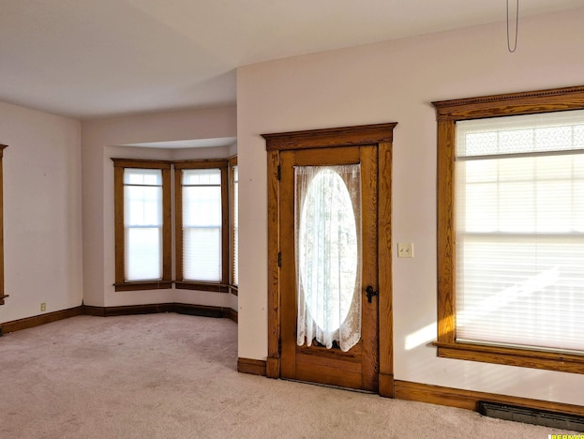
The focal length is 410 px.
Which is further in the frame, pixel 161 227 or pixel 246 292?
pixel 161 227

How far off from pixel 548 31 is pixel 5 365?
5.56m

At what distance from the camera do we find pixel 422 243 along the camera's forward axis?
3.26 m

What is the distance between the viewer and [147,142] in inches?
232

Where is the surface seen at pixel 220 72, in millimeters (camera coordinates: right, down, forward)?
(-709, -1460, 4115)

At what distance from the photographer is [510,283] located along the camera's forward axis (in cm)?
303

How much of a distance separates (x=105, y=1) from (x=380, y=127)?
216 cm

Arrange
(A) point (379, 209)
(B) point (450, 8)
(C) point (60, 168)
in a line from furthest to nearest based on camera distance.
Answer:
(C) point (60, 168)
(A) point (379, 209)
(B) point (450, 8)

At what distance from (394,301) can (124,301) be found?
4455mm

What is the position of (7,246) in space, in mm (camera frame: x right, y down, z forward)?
(-3619, 339, 5258)

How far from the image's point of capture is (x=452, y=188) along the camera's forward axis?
3162 mm

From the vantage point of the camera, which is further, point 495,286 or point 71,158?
point 71,158

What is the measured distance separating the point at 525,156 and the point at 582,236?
2.21 feet

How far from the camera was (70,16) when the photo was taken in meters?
2.95

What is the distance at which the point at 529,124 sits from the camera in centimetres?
297

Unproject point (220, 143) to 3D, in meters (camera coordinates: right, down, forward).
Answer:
(-1.04, -1.10, 6.03)

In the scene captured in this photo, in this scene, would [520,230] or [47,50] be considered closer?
[520,230]

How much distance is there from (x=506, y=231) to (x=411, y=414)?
1519 millimetres

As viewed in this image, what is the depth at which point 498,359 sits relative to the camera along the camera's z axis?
304 cm

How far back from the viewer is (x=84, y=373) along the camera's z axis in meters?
3.87

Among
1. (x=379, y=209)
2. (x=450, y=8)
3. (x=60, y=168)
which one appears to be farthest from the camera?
(x=60, y=168)

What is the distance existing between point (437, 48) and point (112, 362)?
13.6 feet

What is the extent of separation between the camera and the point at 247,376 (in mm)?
3779
